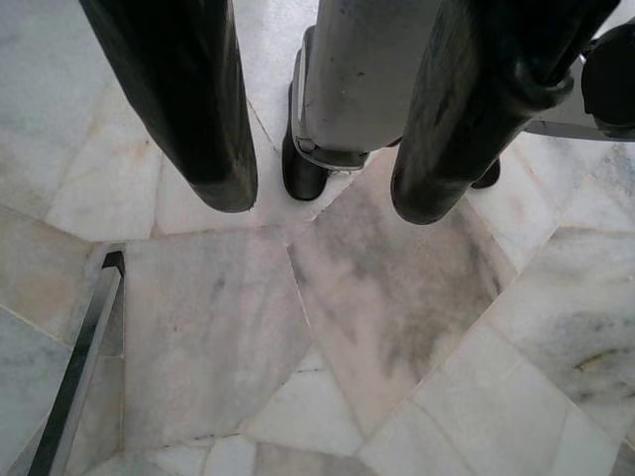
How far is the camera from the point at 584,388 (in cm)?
68.9

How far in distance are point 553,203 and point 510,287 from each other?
0.16 m

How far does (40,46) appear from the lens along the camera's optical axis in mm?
576

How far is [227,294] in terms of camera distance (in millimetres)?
613

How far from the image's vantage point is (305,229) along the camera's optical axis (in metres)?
0.63

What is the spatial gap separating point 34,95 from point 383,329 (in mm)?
632

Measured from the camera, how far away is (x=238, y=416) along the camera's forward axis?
2.016 ft

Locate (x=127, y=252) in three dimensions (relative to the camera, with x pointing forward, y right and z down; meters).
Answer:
(0.594, -0.284, 0.010)

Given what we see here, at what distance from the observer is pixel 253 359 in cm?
61.7

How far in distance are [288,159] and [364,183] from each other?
13.0 cm

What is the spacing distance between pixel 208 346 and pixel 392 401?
12.05 inches

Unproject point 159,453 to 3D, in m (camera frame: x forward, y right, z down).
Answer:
(0.601, -0.240, 0.316)

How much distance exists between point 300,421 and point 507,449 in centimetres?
35.9

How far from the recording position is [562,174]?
68.2cm

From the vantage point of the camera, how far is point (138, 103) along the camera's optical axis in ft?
0.26

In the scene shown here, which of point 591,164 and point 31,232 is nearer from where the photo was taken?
point 31,232

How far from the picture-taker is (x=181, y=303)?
604 millimetres

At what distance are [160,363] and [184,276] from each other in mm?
137

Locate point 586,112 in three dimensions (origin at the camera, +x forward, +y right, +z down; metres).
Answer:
(0.342, 0.233, -0.115)

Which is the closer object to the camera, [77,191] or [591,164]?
[77,191]
